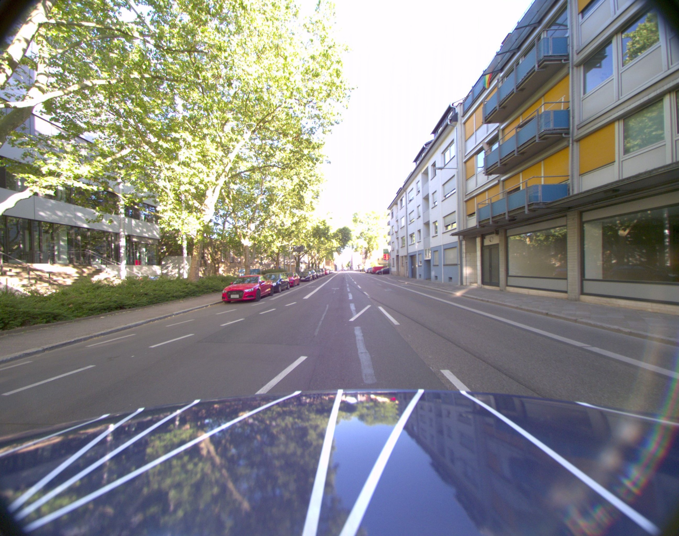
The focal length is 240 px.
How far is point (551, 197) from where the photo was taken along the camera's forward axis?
29.5 ft

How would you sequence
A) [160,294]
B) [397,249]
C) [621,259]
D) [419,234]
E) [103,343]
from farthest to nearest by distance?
[397,249], [419,234], [621,259], [160,294], [103,343]

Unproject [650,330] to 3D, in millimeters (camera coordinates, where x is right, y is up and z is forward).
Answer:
(7292, -1406, 5613)

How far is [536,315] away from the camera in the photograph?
312 inches

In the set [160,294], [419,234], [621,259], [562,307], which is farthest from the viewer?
[419,234]

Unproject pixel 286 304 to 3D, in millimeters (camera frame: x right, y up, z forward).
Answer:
(-2657, -1672, 11683)

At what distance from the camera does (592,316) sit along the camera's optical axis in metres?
7.13

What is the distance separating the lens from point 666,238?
41.6 feet

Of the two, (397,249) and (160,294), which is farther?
(397,249)

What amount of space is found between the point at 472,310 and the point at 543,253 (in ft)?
23.4

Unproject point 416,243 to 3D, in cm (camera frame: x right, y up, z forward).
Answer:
(909, 327, 2885)

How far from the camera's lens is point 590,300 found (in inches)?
335

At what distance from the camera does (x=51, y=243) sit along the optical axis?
18710mm

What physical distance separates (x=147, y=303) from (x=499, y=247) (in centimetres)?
1787

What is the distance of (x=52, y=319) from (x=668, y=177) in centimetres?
1686

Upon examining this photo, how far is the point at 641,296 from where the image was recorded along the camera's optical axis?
7.07 meters

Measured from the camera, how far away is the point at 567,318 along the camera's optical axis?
23.6 ft

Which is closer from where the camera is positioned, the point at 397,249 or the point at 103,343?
the point at 103,343

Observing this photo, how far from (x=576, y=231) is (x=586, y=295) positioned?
237cm

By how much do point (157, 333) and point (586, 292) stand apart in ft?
47.7

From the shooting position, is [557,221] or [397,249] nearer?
[557,221]

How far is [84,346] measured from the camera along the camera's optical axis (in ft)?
19.9

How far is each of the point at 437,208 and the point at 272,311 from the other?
60.3 ft
